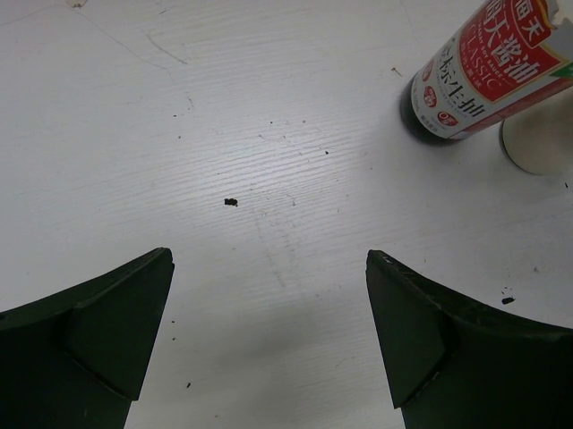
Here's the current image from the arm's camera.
Depth reading at the point at (413, 395), in inches?
3.8 inches.

If I'm looking through this camera, how far away is the point at (318, 146), in inches?
11.1 inches.

How far into the scene is the point at (552, 367), counting from the camera, in inches?
1.9 inches.

More than 23 inches between the camera and the point at (266, 121)?
No.

At what distance from the camera does the point at (294, 165) appear, in inches?
11.0 inches.

